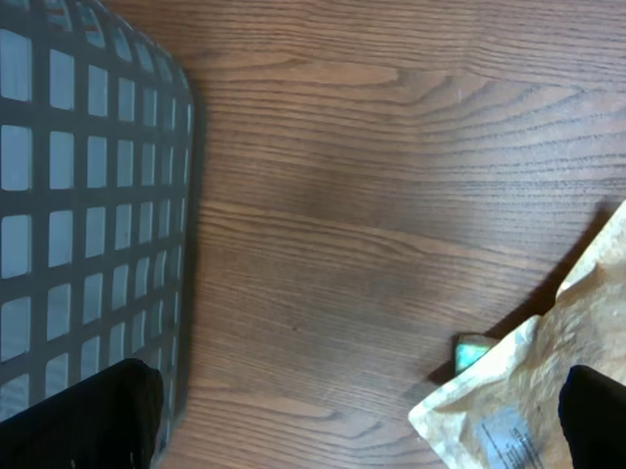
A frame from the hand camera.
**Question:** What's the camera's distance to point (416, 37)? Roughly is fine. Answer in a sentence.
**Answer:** Its depth is about 307 mm.

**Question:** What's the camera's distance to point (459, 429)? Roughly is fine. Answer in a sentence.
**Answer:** Its depth is about 281 mm.

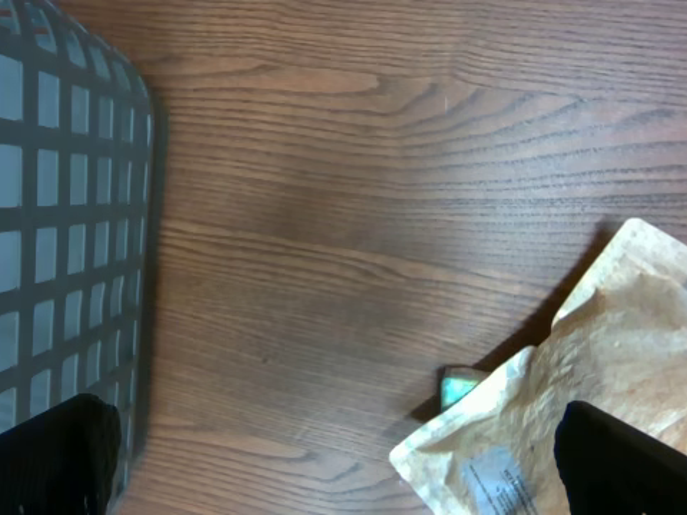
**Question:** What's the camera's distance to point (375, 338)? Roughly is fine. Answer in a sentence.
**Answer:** Its depth is about 342 mm.

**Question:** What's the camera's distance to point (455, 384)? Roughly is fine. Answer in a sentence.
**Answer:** Its depth is about 311 mm.

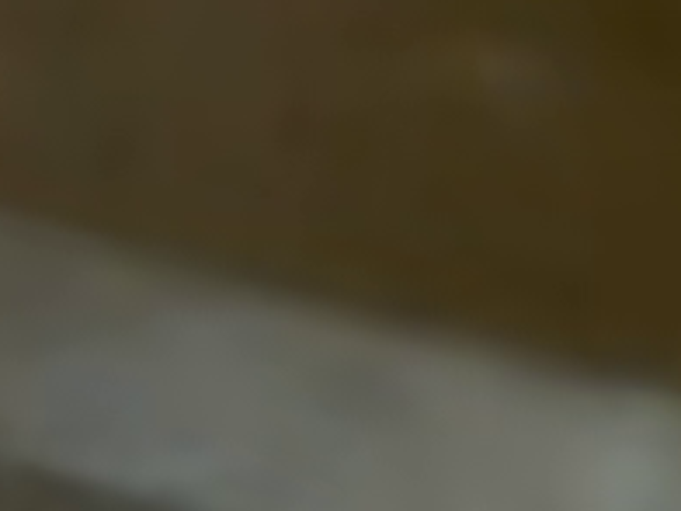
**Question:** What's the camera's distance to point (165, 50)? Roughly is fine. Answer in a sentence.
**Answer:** Its depth is about 93 mm.

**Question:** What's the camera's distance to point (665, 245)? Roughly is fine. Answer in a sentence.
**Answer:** Its depth is about 99 mm.

